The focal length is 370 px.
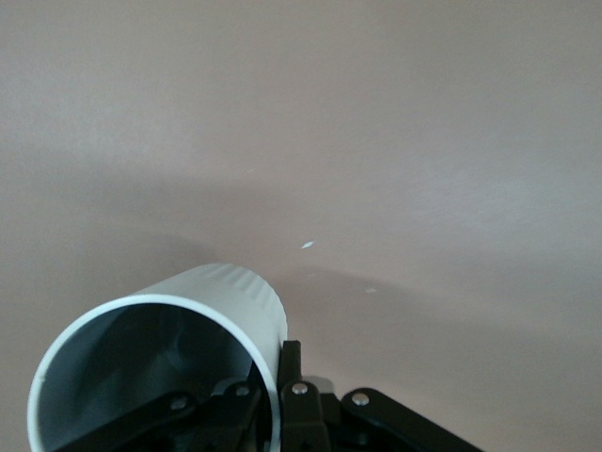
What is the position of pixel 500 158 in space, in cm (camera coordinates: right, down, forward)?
(15.6, -5.4, 28.6)

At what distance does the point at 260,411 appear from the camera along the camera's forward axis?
11.8cm

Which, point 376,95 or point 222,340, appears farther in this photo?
point 376,95

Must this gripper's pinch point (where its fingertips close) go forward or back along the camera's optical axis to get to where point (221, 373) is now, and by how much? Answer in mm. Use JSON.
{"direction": "forward", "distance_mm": 49}

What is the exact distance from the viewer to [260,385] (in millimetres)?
125

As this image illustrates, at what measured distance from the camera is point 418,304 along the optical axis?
29.8cm

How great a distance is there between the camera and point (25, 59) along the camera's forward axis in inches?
11.66

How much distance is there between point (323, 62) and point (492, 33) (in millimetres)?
132

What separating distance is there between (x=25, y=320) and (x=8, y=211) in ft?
0.315

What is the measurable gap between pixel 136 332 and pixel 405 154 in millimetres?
226

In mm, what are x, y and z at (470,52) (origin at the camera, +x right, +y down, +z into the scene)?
(130, -136, 280)

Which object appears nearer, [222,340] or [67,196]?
[222,340]

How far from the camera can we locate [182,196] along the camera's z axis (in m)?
0.300

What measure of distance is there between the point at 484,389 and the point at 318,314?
152 millimetres

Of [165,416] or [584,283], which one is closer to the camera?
[165,416]

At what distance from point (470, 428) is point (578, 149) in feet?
0.798

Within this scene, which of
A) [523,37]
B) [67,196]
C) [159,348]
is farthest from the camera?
[67,196]

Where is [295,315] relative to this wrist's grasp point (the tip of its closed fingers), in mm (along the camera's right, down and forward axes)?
(5, 14, 139)

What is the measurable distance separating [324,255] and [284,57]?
0.528ft

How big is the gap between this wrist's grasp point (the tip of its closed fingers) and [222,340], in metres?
0.062

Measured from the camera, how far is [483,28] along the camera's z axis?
0.912ft

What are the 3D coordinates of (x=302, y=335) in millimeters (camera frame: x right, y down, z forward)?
(-1, 90, 303)

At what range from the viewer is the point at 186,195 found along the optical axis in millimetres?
300

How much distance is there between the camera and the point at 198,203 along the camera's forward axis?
0.984 feet

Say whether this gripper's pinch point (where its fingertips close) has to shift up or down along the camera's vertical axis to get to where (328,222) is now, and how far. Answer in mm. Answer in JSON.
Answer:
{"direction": "up", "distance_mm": 64}

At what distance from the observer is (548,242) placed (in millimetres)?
290

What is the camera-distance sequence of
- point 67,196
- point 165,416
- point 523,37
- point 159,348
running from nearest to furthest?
point 165,416 → point 159,348 → point 523,37 → point 67,196
